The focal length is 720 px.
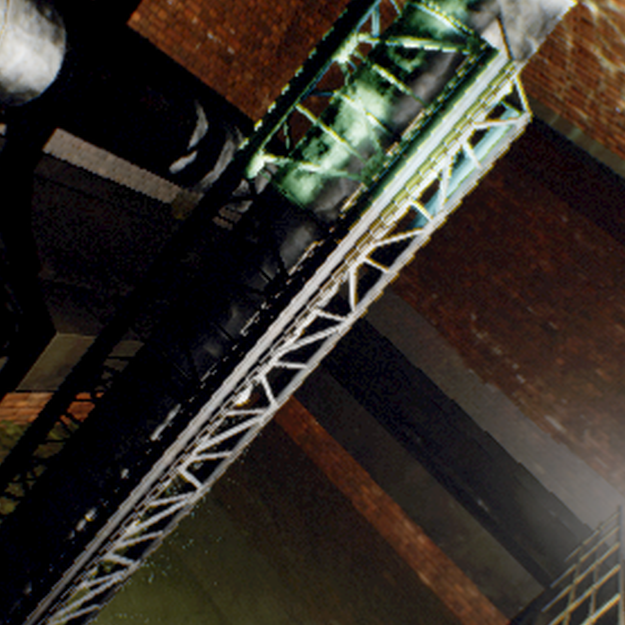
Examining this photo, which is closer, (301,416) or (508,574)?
(508,574)

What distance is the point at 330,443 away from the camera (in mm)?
11502

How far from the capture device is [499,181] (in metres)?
13.2

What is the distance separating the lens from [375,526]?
11.1 m

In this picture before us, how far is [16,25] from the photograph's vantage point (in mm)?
3494

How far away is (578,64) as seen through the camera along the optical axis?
7.12 meters

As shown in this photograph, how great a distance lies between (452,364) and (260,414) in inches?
373

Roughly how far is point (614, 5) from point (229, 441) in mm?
4443

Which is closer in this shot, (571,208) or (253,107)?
(253,107)

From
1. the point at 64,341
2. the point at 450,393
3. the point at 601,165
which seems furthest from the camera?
the point at 450,393

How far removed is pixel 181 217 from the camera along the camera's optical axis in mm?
10104

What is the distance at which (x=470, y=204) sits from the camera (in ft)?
43.9

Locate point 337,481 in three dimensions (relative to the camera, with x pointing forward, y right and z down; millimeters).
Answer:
(11394, 352, 2716)

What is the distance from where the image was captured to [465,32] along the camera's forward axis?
3.25m

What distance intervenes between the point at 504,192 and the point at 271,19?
5872 millimetres

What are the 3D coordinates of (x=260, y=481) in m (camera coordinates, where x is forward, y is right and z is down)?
(11.88, -0.90, 2.86)

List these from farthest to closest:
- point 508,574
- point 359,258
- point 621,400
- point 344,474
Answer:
1. point 621,400
2. point 344,474
3. point 508,574
4. point 359,258

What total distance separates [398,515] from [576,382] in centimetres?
389

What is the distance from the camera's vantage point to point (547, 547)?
11446 mm

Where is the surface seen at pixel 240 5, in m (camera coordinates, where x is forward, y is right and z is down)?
(8.45, -0.87, -3.50)

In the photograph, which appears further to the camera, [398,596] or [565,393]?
[565,393]

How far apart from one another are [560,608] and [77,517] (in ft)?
26.7

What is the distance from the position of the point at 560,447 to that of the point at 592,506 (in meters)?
1.04
